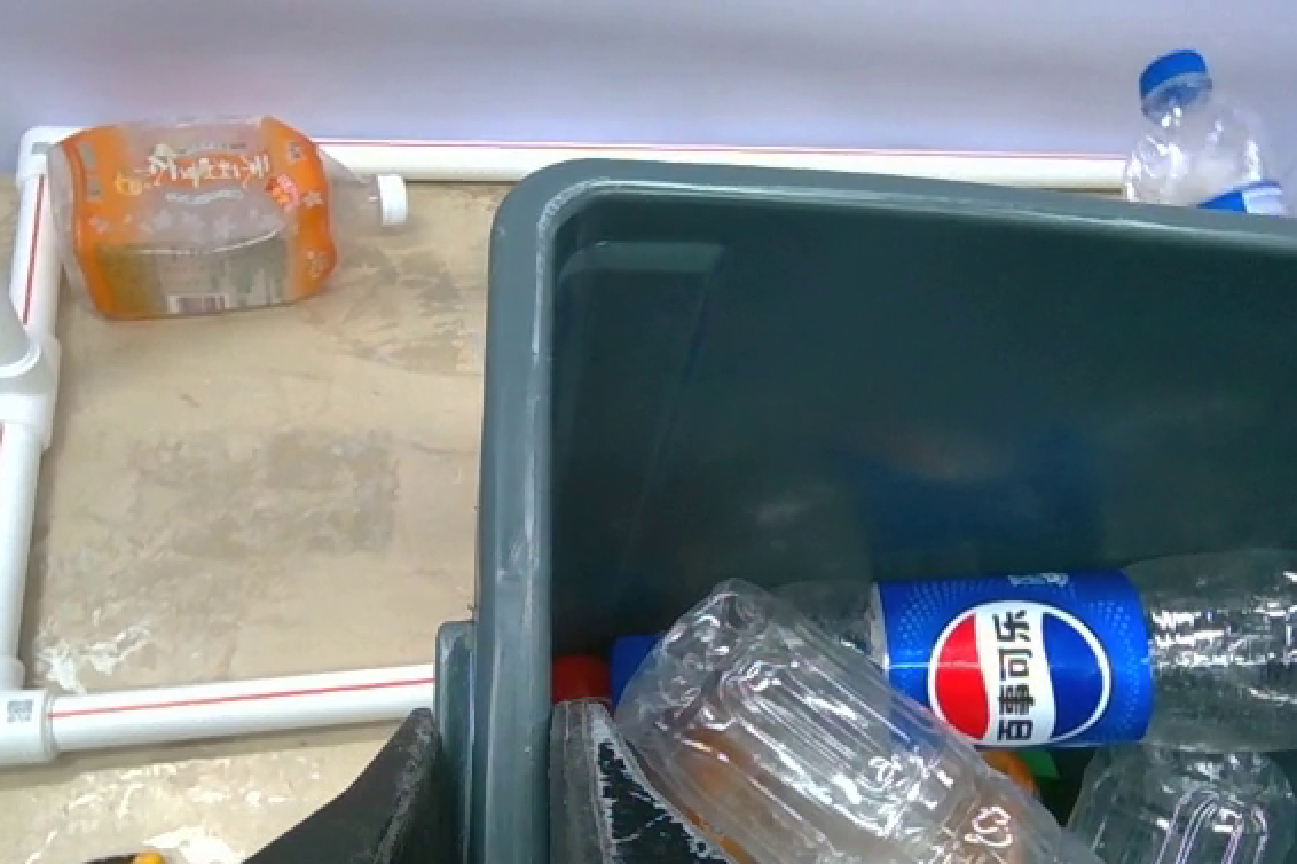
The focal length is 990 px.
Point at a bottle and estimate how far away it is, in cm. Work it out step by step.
Position in the image: (1192, 652)
Opposite edges: (1082, 574), (1082, 745)
Span in pixels = 745 - 574 = 171 px
Actual span: about 5.3 cm
Depth = focal length * actual span / span in pixels = 990 * 5.3 / 171 = 30.7 cm
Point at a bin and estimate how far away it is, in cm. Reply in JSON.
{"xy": [849, 376], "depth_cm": 23.4}
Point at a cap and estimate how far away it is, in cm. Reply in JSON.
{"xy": [388, 182], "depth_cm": 60.9}
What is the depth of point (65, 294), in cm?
58.3
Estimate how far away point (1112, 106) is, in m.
0.748
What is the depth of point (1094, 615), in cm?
30.1
